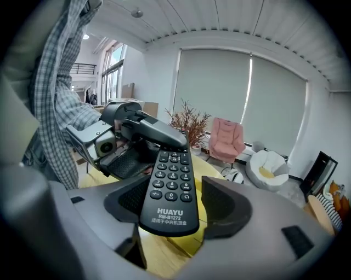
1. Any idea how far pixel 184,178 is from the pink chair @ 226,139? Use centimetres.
I'd say 177.4 centimetres.
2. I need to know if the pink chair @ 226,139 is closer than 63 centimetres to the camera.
nope
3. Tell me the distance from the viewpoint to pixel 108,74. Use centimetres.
342.8 centimetres or so.
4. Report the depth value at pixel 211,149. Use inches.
Pixel 211,149 sits about 54.9 inches away.
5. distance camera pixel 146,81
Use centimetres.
Roughly 215.2 centimetres.
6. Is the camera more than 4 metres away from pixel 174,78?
nope
